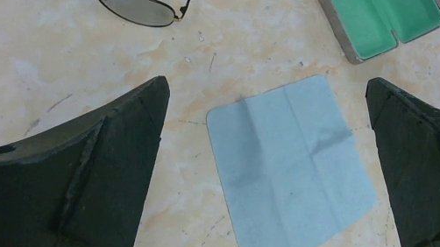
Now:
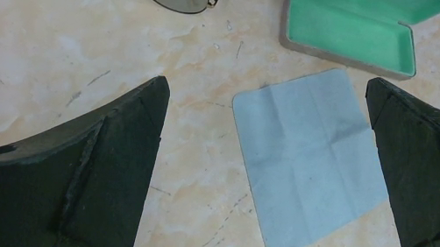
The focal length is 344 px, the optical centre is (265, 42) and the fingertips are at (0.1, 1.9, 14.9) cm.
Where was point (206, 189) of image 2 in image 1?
[180, 214]
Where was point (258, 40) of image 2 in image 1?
[232, 51]
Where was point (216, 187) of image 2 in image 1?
[191, 211]
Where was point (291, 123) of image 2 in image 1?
[269, 136]
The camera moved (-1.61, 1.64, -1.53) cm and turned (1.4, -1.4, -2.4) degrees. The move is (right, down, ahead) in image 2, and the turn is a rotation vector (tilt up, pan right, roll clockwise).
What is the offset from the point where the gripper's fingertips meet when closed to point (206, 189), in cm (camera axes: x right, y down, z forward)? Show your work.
Same point in image 1: (180, 214)
Lens distortion: small
Corrected for the turn = (180, 214) rotated by (-1.4, 1.4, 2.4) degrees = (181, 220)
Parallax in y = 220 - 189 = 31 px
Pixels from centre = 220 - 42 = 178 px
Depth = (focal length * move down - pixels from centre * move ahead) / parallax = (344 * 1.64 - 178 * (-1.53)) / 31 = (564.16 - (-272.34)) / 31 = 836.5 / 31 = 27.0 cm
Right of the camera: about -4.7 cm
Down from the camera: about 11.7 cm
From the fingertips = (right, down, depth) - fingertips = (-4.7, 11.7, 27.0) - (0.1, 1.9, 14.9) = (-4.8, 9.8, 12.1) cm
Between the fingers? no
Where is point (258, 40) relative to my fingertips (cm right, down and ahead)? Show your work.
Same point in image 1: (232, 51)
Lens distortion: small
Corrected for the turn = (232, 51) rotated by (-1.4, 1.4, 2.4) degrees = (240, 58)
Parallax in x = 240 - 258 = -18 px
Pixels from centre = 240 - 265 = -25 px
Depth = (focal length * move right - pixels from centre * move ahead) / parallax = (344 * (-1.61) - (-25) * (-1.53)) / (-18) = (-553.84 - 38.25) / (-18) = -592.09 / (-18) = 32.9 cm
Right of the camera = (x - centre x) * depth / focal length = (258 - 265) * 32.9 / 344 = -0.7 cm
Down from the camera = (y - centre y) * depth / focal length = (40 - 42) * 32.9 / 344 = -0.2 cm
From the fingertips = (right, down, depth) - fingertips = (-0.7, -0.2, 32.9) - (0.1, 1.9, 14.9) = (-0.8, -2.1, 18.0) cm
Between the fingers? no
